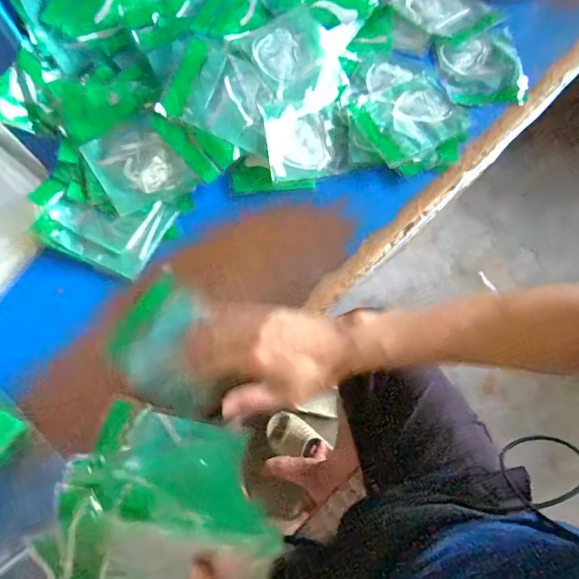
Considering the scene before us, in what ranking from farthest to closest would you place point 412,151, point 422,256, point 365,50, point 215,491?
point 422,256, point 365,50, point 412,151, point 215,491

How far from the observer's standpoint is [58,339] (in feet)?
1.52

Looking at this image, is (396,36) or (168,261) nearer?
(168,261)

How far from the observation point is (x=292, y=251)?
0.49m

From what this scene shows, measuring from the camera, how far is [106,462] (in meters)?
0.36

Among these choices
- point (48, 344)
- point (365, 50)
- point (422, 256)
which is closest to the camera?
point (48, 344)

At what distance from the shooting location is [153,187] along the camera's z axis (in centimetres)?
51.5

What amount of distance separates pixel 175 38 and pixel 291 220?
27.3 cm

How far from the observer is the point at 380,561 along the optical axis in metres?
0.48

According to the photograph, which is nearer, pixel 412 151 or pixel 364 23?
pixel 412 151

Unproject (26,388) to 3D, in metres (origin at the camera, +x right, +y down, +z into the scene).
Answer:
(-0.268, 0.100, 0.440)

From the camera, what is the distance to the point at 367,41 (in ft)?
1.99

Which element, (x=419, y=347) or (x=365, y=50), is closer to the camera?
(x=419, y=347)

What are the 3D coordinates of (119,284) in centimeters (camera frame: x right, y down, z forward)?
(-19.3, -0.7, 49.2)

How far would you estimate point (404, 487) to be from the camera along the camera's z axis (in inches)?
21.90

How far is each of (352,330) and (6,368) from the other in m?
0.35

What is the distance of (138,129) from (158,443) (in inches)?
14.34

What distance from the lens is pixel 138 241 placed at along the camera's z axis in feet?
1.66

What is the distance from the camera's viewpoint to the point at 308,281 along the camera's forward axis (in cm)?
47.8

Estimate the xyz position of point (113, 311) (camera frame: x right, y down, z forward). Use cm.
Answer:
(-19.3, 2.4, 47.7)

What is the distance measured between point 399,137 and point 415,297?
0.73 metres

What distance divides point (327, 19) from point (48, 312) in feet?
1.61

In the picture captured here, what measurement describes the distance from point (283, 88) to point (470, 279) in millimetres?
906
